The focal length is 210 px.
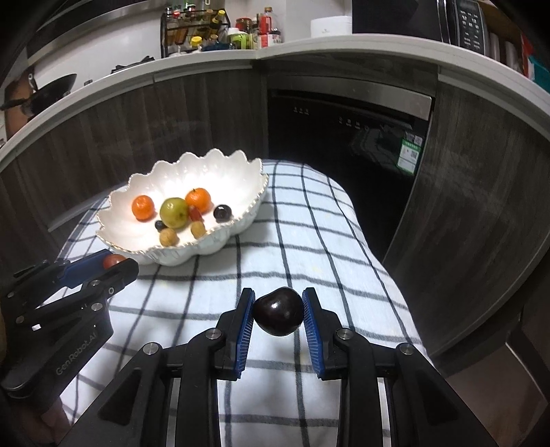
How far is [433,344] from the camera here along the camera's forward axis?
1.421ft

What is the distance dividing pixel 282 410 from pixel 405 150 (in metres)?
0.474

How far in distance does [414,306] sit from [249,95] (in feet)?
2.939

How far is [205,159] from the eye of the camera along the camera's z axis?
39.5cm

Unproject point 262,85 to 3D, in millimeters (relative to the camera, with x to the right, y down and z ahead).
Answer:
(-57, -578, 652)

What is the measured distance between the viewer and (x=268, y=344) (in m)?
0.184

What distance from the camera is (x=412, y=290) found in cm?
47.3

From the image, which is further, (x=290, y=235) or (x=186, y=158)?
(x=186, y=158)

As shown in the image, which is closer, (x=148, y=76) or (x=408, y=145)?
(x=408, y=145)

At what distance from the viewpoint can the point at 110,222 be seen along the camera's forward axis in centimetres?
26.1

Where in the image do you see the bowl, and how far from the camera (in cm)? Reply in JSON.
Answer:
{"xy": [219, 172], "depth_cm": 39.0}

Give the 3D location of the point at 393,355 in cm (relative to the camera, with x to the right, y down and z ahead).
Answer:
(4.4, 4.5, 6.2)

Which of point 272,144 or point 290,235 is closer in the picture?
point 290,235

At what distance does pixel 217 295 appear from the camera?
22.9 centimetres

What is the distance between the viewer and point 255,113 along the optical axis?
0.729 m

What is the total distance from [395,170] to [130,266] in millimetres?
493

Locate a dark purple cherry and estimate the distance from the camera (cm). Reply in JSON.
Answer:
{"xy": [278, 315], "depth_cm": 10.4}

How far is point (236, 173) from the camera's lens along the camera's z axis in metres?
0.373

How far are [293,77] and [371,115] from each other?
0.990 feet
